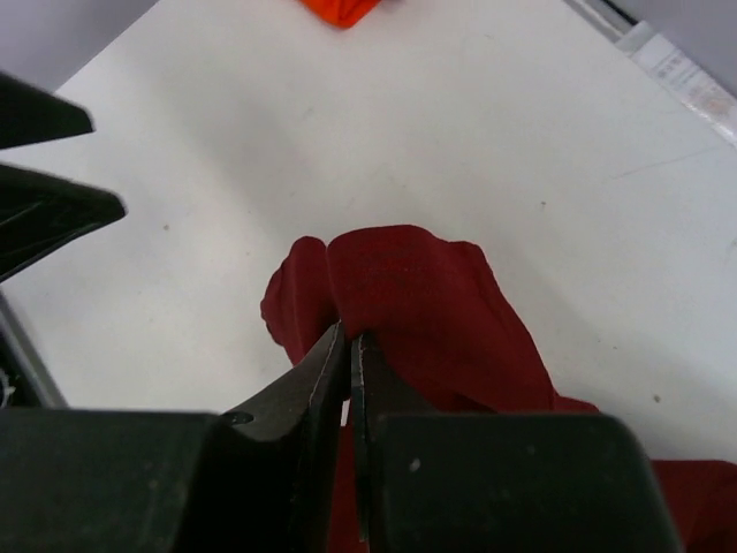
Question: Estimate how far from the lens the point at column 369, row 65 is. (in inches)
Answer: 19.7 in

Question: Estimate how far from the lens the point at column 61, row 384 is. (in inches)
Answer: 19.8 in

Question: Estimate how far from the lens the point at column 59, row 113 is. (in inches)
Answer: 10.4 in

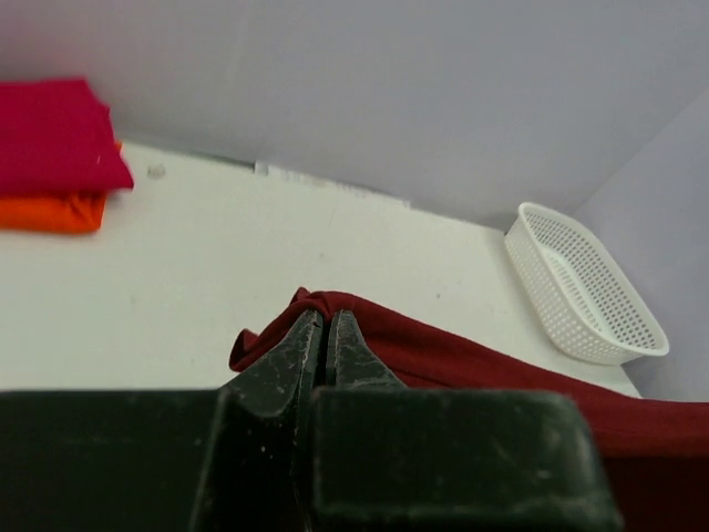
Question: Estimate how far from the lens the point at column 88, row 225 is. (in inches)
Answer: 19.5 in

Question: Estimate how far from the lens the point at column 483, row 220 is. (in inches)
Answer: 38.8 in

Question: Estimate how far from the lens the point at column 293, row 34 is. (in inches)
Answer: 23.9 in

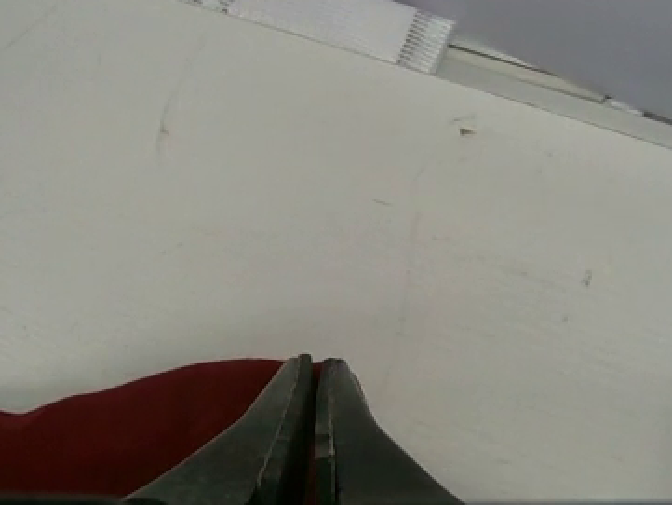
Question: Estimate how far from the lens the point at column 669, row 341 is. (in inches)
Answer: 10.9 in

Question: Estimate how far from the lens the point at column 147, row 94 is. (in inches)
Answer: 13.4 in

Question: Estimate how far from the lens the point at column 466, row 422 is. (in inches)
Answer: 10.8 in

